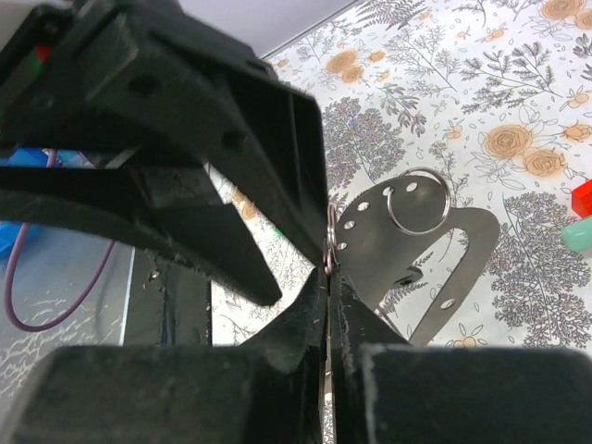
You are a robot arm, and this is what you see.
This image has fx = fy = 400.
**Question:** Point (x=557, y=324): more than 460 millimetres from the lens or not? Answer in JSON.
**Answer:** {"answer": false}

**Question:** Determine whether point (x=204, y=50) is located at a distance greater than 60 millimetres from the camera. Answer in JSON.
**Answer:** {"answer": true}

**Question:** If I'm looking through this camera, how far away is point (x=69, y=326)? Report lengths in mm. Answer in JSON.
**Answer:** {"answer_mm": 546}

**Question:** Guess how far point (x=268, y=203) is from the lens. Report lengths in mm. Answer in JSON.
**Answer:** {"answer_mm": 148}

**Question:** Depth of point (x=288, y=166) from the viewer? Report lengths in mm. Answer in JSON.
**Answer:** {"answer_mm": 161}

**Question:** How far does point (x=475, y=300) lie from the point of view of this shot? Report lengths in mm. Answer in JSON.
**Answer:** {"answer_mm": 292}

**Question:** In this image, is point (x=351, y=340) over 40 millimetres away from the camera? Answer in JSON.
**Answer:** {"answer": true}

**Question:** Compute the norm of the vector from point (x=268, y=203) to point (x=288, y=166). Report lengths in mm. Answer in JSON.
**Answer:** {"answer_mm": 21}

